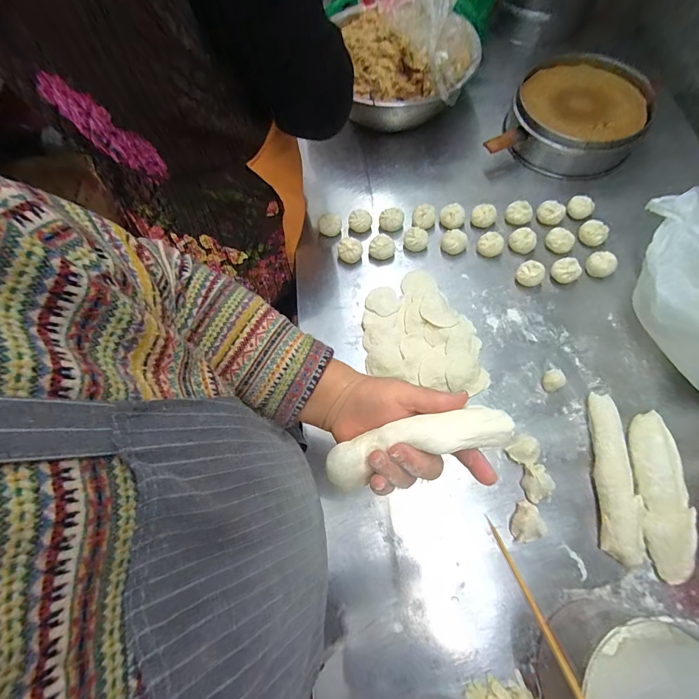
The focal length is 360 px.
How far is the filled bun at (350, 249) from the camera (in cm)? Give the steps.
Edge pixels: (350, 237), (350, 265)
Actual size ≈ 4.9 cm
Size in pixels = 265 − 237 = 28 px
Distance from the camera = focal length × actual size / size in pixels = 360 × 4.9 / 28 = 63.0 cm
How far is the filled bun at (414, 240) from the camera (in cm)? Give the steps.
Edge pixels: (415, 226), (415, 253)
Actual size ≈ 4.6 cm
Size in pixels = 253 − 226 = 27 px
Distance from the camera = focal length × actual size / size in pixels = 360 × 4.6 / 27 = 61.3 cm
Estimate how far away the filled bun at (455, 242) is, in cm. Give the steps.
Edge pixels: (440, 242), (468, 242)
Actual size ≈ 4.8 cm
Size in pixels = 468 − 440 = 28 px
Distance from the camera = focal length × actual size / size in pixels = 360 × 4.8 / 28 = 61.7 cm
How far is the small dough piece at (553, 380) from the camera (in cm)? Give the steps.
Edge pixels: (553, 367), (553, 393)
Actual size ≈ 3.7 cm
Size in pixels = 393 − 367 = 26 px
Distance from the camera = focal length × actual size / size in pixels = 360 × 3.7 / 26 = 51.2 cm
